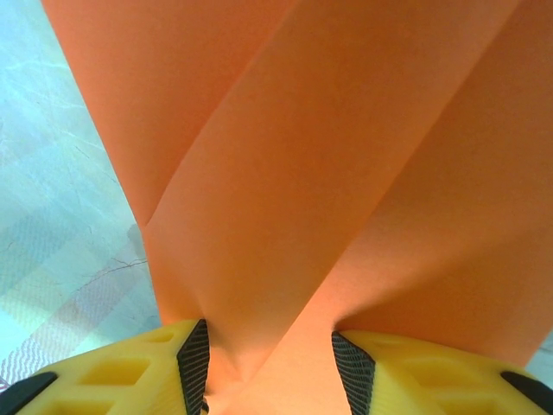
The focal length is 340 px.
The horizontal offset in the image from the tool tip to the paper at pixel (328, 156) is 8 mm right.
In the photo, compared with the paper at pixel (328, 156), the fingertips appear lower.
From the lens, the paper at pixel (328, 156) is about 54 mm away.
